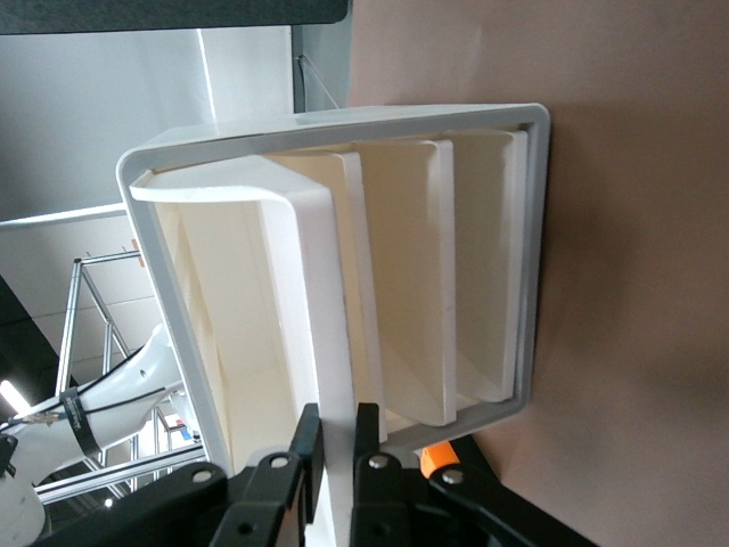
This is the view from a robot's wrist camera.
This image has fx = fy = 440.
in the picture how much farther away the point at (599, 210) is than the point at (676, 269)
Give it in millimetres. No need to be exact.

44 mm

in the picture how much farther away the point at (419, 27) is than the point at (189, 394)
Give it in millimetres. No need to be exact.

190 mm

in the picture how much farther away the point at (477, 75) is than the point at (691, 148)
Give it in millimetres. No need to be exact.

164 mm

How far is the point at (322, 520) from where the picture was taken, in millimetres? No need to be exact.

164 mm

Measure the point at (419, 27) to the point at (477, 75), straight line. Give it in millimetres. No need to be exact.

128 mm

